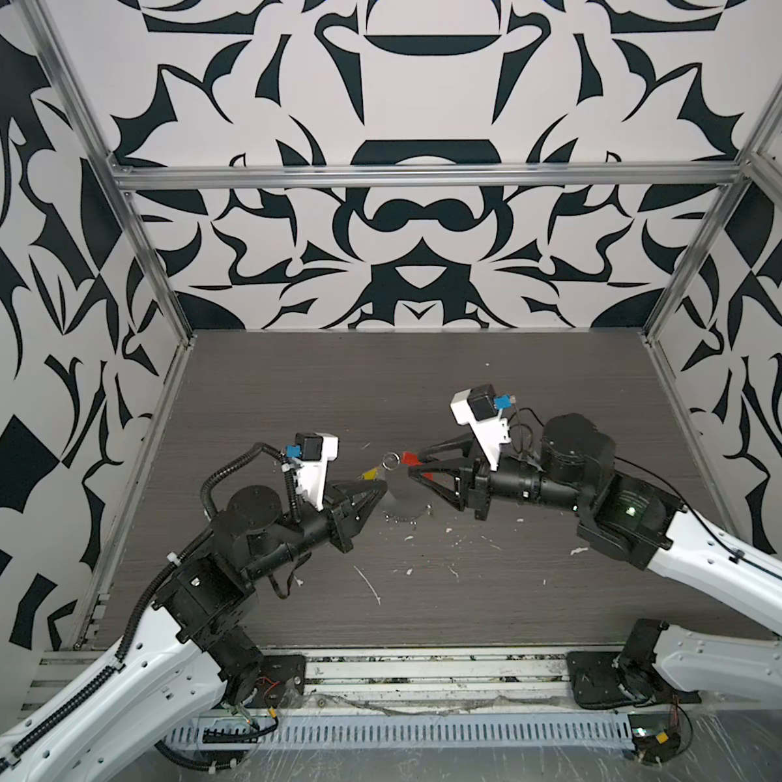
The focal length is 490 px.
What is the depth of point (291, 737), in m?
0.71
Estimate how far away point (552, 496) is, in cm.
54.7
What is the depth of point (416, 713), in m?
0.72
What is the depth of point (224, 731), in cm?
73.8
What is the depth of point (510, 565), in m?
0.87
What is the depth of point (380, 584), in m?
0.85
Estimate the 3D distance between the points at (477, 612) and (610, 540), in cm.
40.0
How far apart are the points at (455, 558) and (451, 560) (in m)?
0.006
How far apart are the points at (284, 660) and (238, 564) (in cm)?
33.7
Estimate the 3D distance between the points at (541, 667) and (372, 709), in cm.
26.7
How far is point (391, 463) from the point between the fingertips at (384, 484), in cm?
3.1
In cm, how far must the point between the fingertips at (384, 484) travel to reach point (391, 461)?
3.3
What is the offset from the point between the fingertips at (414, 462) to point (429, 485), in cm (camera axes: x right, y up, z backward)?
1.7, -2.4, 2.3
